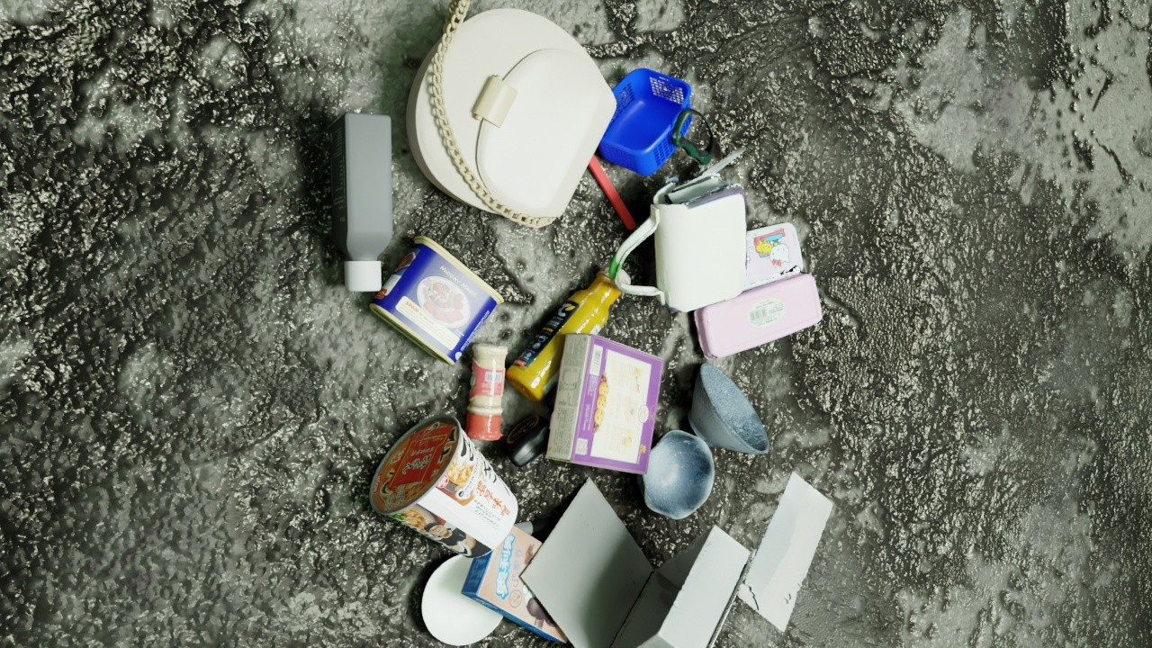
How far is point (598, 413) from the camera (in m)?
0.935
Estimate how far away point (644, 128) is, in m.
0.956
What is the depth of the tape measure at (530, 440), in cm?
95.0
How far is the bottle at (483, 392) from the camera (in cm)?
93.4
